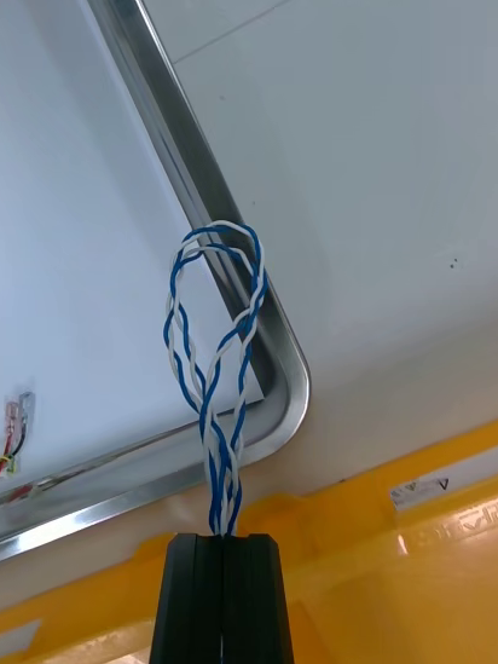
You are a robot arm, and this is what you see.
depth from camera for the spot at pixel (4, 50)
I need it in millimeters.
201
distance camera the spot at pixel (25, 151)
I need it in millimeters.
214
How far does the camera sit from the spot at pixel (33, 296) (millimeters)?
234
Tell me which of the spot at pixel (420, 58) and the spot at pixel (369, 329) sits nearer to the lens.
spot at pixel (420, 58)
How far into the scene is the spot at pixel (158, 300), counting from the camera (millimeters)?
236
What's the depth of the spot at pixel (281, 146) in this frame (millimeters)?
218
